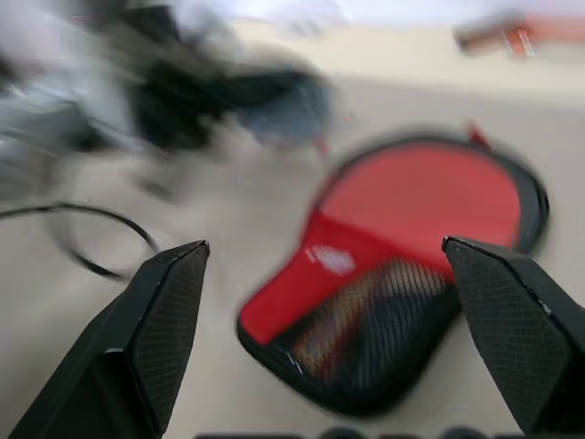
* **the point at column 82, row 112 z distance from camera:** 10 inches
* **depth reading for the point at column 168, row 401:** 3 inches
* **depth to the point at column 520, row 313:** 3 inches
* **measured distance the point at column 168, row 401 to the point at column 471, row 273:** 3 inches
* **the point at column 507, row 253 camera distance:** 3 inches
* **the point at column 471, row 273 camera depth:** 4 inches
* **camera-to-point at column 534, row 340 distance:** 3 inches
